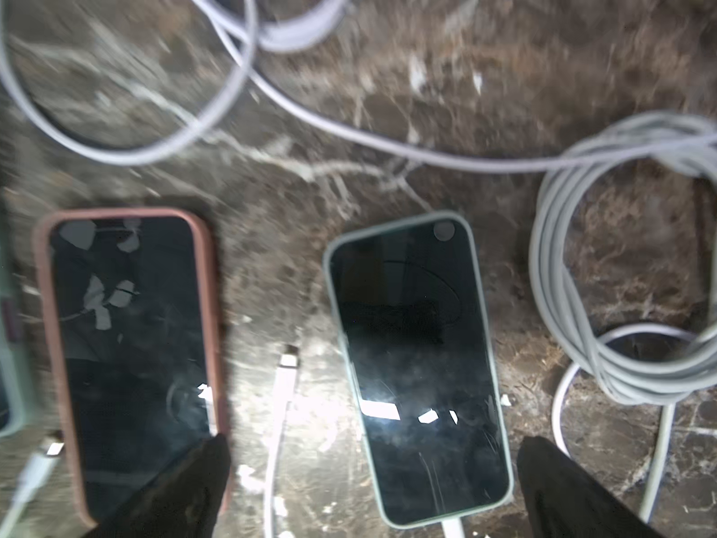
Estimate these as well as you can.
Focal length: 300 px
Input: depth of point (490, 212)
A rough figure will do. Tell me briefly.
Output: The range from the camera to point (490, 212) is 16 centimeters.
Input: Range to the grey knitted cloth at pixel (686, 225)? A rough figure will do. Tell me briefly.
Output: There isn't a grey knitted cloth in this view.
